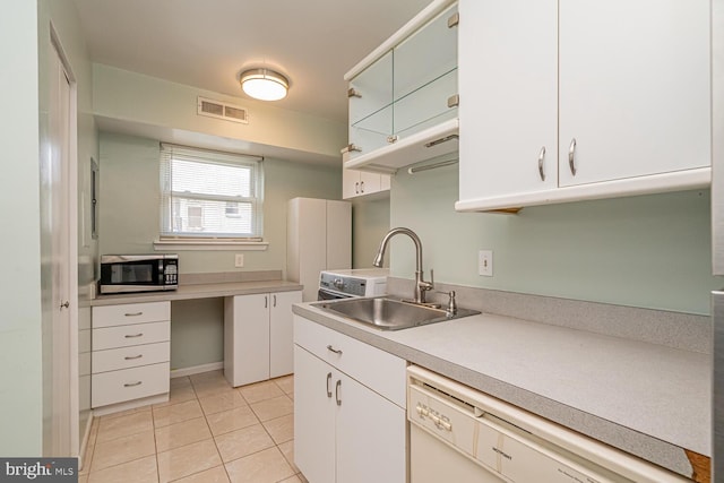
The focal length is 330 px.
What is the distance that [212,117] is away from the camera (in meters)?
2.78

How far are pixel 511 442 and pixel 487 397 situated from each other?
0.11 metres

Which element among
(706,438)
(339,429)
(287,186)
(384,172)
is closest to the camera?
(706,438)

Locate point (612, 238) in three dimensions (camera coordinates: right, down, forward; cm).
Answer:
(88, -1, 117)

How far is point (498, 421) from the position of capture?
0.81 meters

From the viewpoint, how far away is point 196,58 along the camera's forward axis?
7.58ft

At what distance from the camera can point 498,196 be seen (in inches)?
46.5

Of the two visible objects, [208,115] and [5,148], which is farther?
[208,115]

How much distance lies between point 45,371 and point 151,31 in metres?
1.98

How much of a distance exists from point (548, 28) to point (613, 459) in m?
1.15

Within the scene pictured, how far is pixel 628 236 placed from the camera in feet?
3.71

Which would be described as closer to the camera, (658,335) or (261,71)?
(658,335)

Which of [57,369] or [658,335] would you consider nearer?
[658,335]

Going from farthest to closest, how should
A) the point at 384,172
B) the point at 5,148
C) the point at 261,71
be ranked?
the point at 261,71 → the point at 384,172 → the point at 5,148

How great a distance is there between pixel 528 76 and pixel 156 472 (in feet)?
8.36

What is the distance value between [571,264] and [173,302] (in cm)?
309

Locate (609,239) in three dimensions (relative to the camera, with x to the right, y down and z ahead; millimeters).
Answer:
(873, -8, 1177)

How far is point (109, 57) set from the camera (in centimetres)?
231

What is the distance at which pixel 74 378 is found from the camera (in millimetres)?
1831

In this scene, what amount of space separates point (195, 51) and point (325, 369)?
220 centimetres

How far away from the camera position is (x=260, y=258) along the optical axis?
350 cm

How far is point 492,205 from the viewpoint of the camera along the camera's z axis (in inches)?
46.9

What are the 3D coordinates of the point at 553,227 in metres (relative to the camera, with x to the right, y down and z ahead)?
(0.77, -0.05, 1.34)
